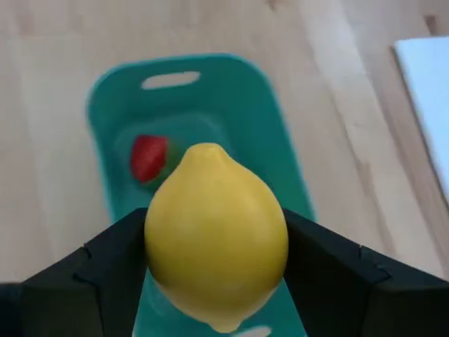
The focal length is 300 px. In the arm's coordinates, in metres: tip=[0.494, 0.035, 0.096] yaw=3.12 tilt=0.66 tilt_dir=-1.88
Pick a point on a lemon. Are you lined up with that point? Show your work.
Lemon: pixel (214, 233)
Where the gripper would land, going straight down: (214, 224)
Error right in the image ≈ -0.008 m
Error up in the image ≈ -0.005 m
Image right, in the arm's axes = (cos(yaw), sin(yaw)) = (cos(3.12), sin(3.12)) = (-1.000, 0.022)
Image up, in the arm's axes = (-sin(yaw), cos(yaw)) = (-0.022, -1.000)
Move = error right × image right + error up × image up = -0.008 × (-1.000, 0.022) + (-0.005) × (-0.022, -1.000) = (0.008, 0.005) m
New position = tip + move = (0.494, 0.035) + (0.008, 0.005) = (0.502, 0.040) m
Length of the move = √(0.008² + 0.005²) = 0.009 m
Lined up (within 0.02 m)? 0.009 < 0.02, so yes
